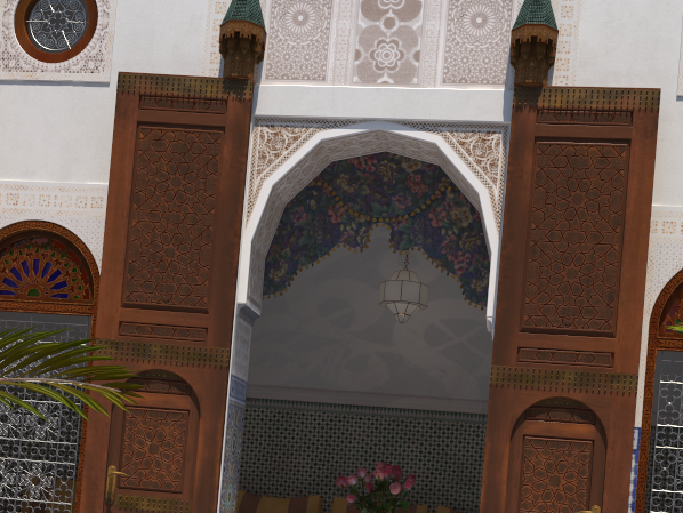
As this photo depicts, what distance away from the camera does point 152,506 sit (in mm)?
4057

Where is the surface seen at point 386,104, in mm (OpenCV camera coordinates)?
(188, -611, 4376)

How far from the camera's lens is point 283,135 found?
174 inches

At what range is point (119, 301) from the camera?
4.26 meters

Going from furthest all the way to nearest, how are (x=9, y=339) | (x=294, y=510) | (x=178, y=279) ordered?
(x=294, y=510) → (x=178, y=279) → (x=9, y=339)

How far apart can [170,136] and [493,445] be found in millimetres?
1870

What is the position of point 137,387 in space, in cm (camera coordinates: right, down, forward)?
(-72, 45, 350)

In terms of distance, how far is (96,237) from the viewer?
445cm

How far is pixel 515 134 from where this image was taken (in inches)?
166

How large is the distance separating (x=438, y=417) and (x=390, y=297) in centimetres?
115

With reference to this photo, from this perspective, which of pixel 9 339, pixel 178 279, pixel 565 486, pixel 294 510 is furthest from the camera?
pixel 294 510

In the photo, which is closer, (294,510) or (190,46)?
(190,46)

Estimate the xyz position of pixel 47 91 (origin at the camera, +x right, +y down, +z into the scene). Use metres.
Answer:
(-1.29, -0.70, 4.66)

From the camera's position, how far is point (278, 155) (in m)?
4.41

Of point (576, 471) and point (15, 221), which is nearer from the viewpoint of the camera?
point (576, 471)

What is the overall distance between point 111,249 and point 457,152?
1.49 metres

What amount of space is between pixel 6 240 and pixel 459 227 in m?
2.00

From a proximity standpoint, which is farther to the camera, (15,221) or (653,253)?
(15,221)

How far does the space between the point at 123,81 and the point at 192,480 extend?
1.71 m

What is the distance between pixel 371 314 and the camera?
21.5ft

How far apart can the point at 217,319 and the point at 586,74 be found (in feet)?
5.90

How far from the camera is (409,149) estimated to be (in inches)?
177

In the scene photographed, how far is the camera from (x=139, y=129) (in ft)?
14.5
